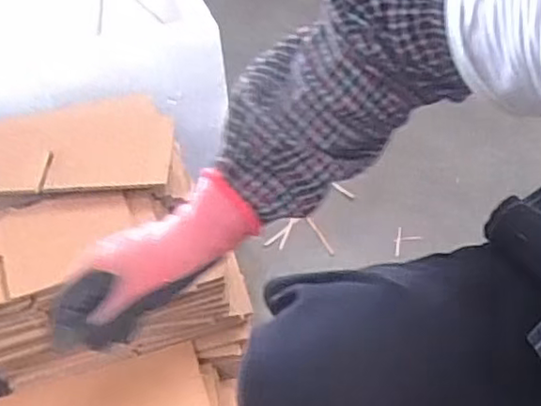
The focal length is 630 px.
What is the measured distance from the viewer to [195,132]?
92.1 cm

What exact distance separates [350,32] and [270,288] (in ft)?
0.578

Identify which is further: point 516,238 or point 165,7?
point 165,7

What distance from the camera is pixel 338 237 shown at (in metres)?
0.977

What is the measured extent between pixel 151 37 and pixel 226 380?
442 millimetres

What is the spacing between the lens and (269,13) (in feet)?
5.276

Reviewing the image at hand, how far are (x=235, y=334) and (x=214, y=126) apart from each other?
32.2 centimetres

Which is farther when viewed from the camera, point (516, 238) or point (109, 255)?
point (109, 255)

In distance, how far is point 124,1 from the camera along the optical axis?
111.4 centimetres

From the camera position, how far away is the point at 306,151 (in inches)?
16.76

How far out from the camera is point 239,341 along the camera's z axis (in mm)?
728

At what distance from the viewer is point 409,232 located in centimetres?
100.5

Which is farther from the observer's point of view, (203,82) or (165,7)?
(165,7)

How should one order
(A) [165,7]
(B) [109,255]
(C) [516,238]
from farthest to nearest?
(A) [165,7], (B) [109,255], (C) [516,238]

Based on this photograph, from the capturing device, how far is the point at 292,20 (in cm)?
164.5

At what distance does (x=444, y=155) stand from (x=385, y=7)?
2.507 ft

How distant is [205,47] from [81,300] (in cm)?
48.4

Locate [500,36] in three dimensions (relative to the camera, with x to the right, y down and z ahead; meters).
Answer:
(0.114, -0.082, 0.306)

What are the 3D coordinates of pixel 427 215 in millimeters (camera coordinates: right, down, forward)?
(269, 22, 1038)

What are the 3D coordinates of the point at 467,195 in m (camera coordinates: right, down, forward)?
(0.353, -0.013, 1.087)

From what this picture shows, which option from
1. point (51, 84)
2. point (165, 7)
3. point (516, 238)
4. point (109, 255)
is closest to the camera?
point (516, 238)

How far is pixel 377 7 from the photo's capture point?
1.301 feet

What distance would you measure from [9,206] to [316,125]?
402mm
